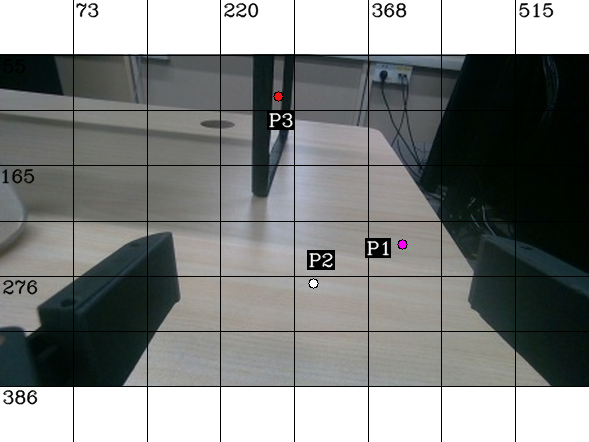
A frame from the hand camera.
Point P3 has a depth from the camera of 1.424 m.
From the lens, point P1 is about 0.201 m away.
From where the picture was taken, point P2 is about 0.163 m away.
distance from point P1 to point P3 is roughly 1.371 m
